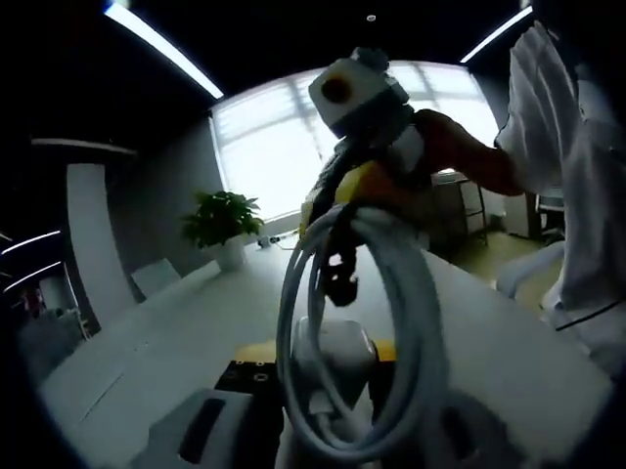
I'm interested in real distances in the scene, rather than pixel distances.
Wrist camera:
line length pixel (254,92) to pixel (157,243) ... 2.38 metres
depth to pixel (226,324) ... 0.31 metres
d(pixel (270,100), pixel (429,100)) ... 2.05 metres
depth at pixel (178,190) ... 2.09 metres
